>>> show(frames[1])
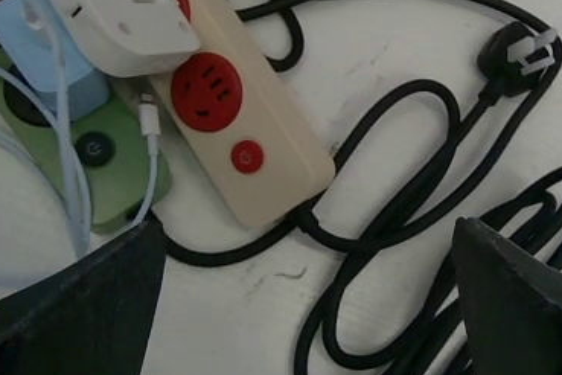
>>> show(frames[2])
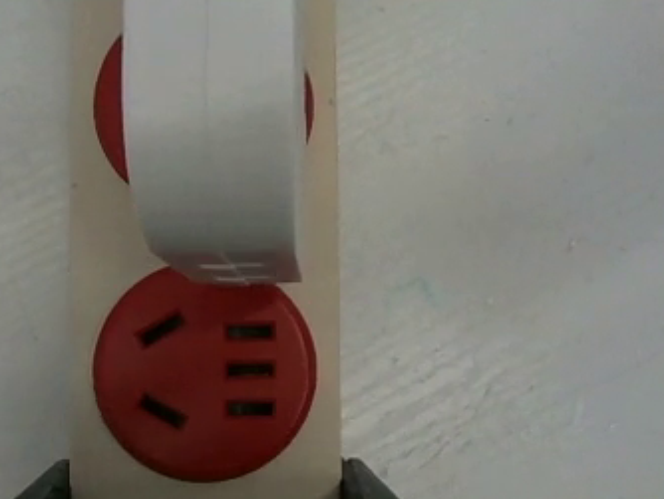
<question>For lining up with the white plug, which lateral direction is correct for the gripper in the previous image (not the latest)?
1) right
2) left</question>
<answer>2) left</answer>
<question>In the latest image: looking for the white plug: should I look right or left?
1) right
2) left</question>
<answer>2) left</answer>
